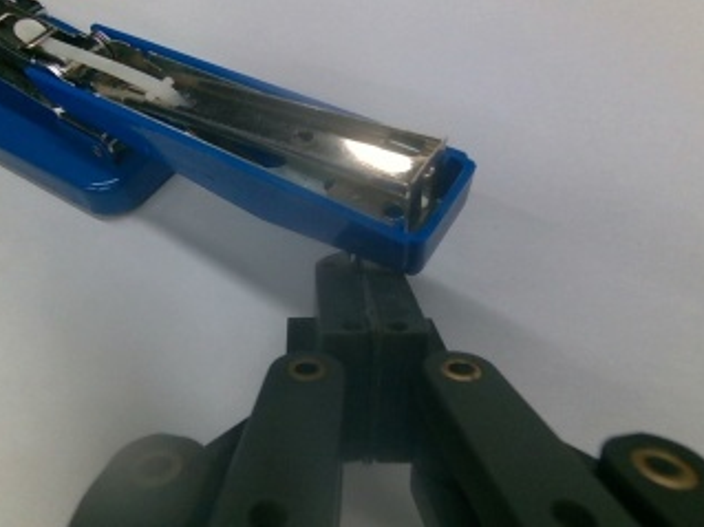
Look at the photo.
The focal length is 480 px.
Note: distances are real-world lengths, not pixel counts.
Estimate the distance that separates point (321, 364) and point (310, 338). 1.3 cm
From this vantage point, how far off is point (7, 62)? 12.9 cm
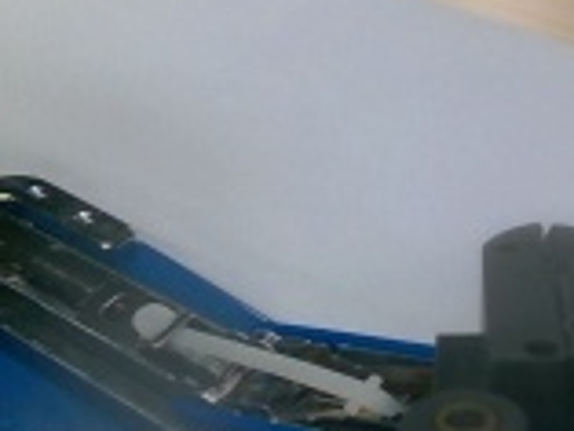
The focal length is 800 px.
Estimate the distance that separates point (484, 27) and point (265, 147). 11.1 cm
From this vantage point, how far off is point (265, 147)? 25.6 cm
